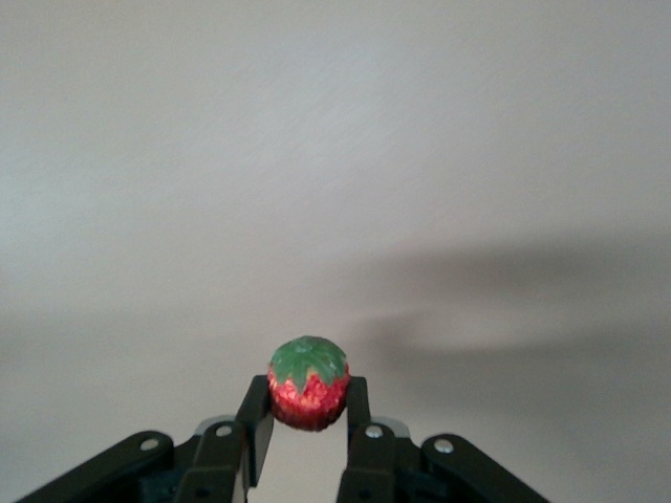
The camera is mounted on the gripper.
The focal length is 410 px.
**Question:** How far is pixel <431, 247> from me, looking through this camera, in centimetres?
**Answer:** roughly 22.5 centimetres

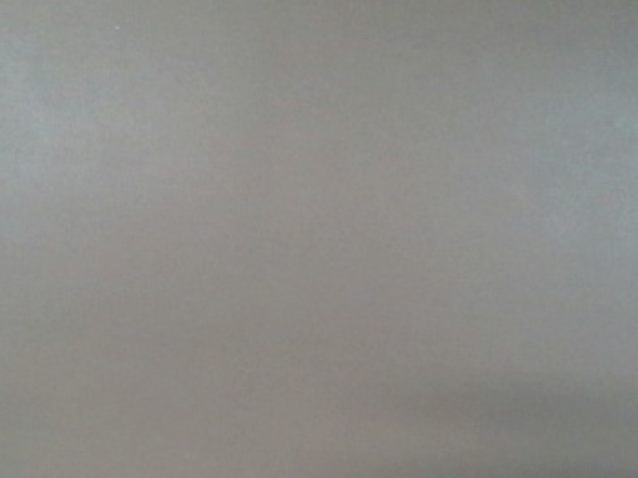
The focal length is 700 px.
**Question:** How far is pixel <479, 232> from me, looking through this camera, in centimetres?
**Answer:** roughly 57.2 centimetres

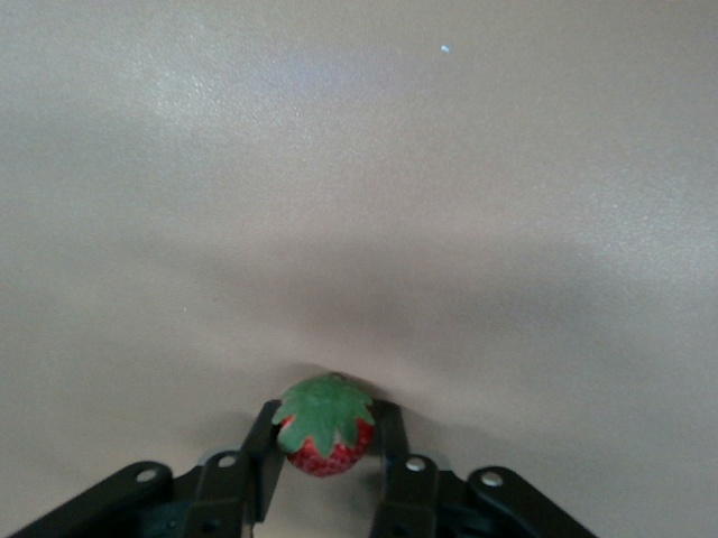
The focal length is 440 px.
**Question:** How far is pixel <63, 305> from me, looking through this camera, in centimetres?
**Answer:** roughly 15.3 centimetres

